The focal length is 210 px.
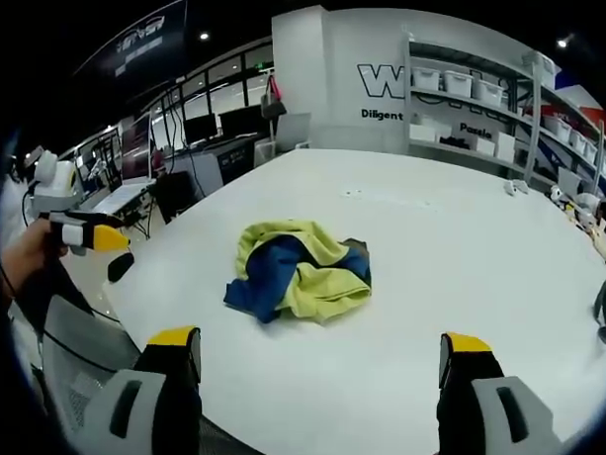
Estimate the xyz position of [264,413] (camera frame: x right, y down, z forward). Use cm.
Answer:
(-4.6, 19.7, 15.4)

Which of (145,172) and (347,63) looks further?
(347,63)

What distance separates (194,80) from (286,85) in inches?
109.46

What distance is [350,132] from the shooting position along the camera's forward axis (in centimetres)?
113.4

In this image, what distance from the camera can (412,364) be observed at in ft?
0.593

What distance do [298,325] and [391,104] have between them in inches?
106.42

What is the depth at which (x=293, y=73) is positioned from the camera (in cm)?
211.4

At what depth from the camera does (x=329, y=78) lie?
209.8 cm

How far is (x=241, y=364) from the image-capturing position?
0.685ft

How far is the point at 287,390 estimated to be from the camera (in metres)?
0.179

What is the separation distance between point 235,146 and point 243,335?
2295mm

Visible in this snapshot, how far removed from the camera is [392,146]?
2.356 metres

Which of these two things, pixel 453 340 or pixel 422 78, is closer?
pixel 453 340

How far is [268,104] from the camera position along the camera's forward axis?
2.295 metres

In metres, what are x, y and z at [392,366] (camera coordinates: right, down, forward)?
(0.102, 0.160, 0.186)

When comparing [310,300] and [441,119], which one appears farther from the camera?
[441,119]

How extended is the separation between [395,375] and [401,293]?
13.0 cm
